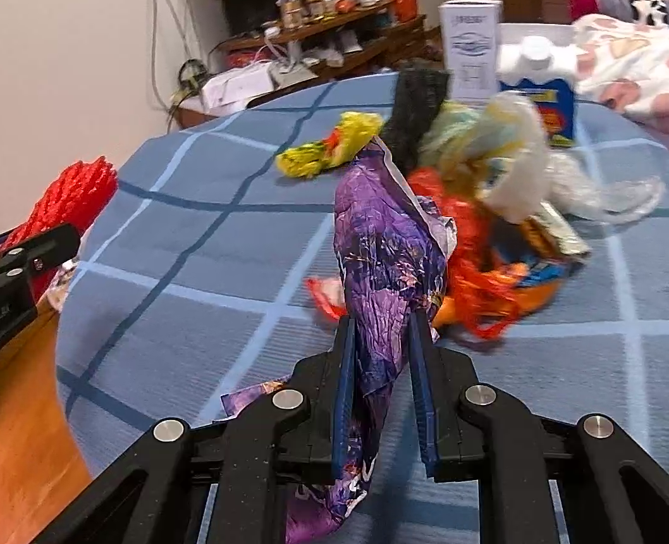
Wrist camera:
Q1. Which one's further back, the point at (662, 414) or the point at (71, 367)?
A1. The point at (71, 367)

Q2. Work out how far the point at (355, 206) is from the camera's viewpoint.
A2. 5.7 inches

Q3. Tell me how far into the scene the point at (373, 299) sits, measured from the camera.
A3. 4.9 inches

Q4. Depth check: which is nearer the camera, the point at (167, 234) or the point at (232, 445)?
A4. The point at (232, 445)

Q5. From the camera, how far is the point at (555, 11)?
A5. 89.3 inches

